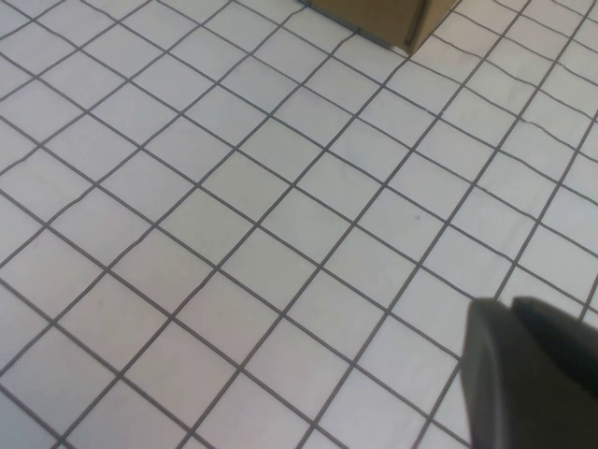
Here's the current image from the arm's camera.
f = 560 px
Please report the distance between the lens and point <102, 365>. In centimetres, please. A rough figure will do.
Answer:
30 centimetres.
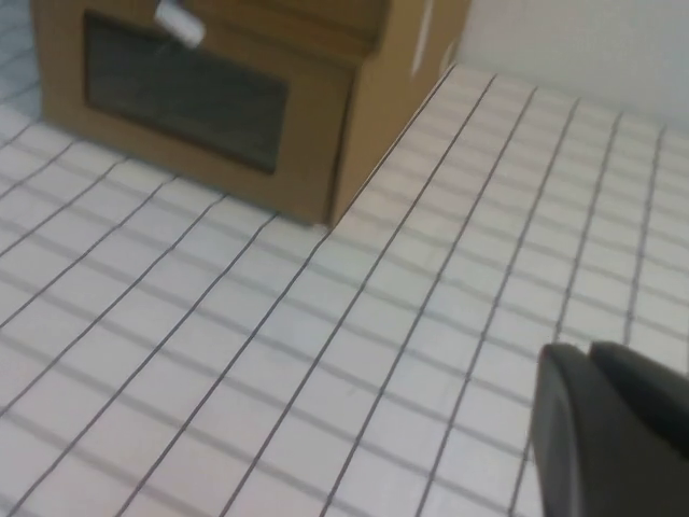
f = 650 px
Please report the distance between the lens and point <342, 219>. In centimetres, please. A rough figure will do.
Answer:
54 centimetres.
